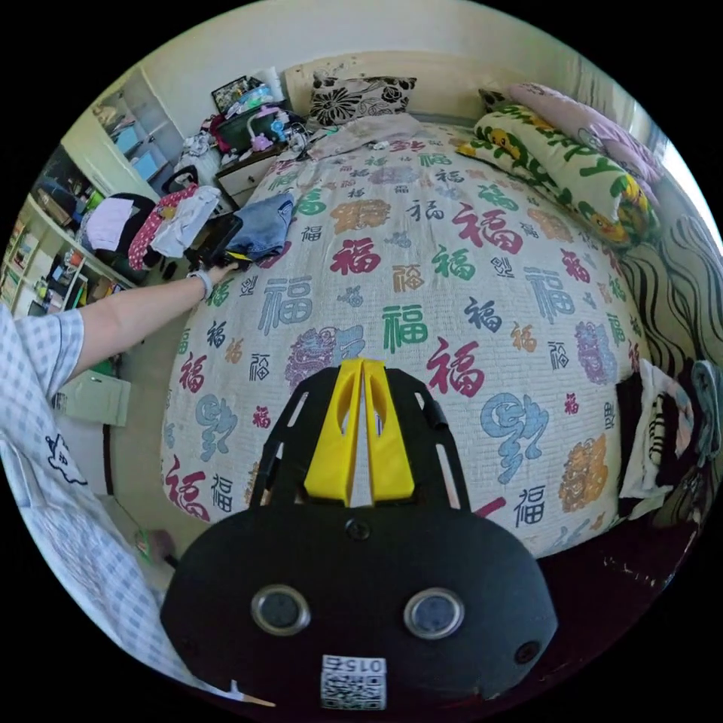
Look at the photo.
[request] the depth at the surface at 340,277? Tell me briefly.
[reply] Somewhere near 0.476 m.
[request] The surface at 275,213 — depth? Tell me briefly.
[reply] 0.522 m or so.
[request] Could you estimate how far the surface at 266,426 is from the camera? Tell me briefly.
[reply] 0.408 m from the camera.
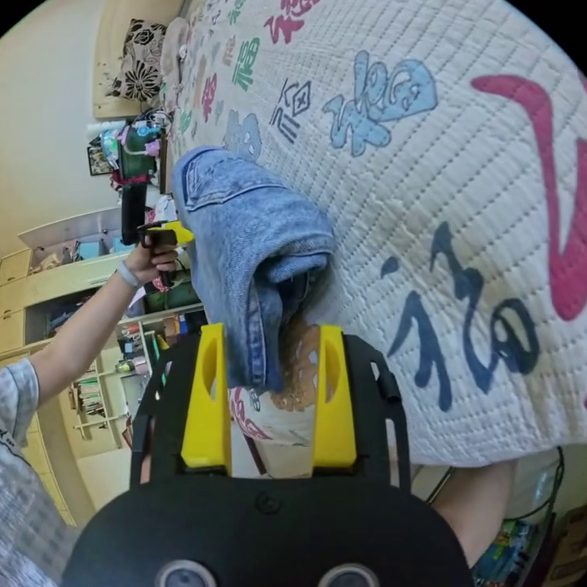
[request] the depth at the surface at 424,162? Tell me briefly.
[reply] Somewhere near 0.097 m.
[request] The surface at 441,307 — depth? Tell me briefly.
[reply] 0.111 m or so.
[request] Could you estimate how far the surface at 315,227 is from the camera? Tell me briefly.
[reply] 0.155 m from the camera.
